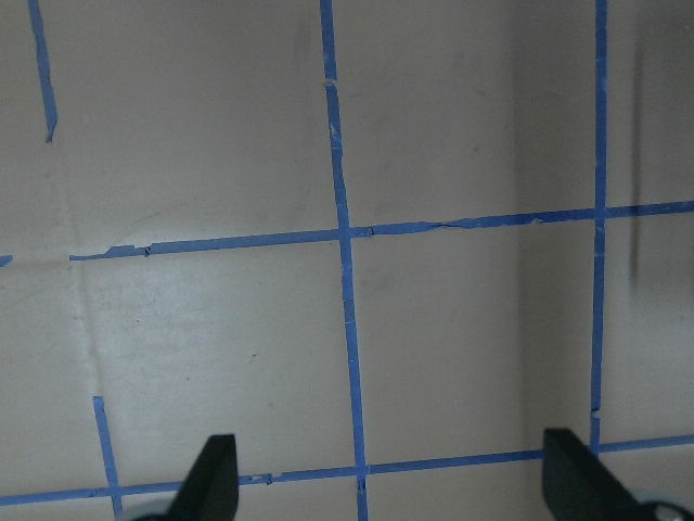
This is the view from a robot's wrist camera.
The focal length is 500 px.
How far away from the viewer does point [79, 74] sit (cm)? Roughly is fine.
About 43 cm from the camera.

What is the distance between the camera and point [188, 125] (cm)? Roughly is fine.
Depth: 44 cm.

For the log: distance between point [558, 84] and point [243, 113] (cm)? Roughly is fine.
Roughly 28 cm.

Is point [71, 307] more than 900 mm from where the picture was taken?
no

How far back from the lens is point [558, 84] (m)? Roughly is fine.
Roughly 0.44 m from the viewpoint.

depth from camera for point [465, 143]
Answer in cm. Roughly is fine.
Close to 45 cm.

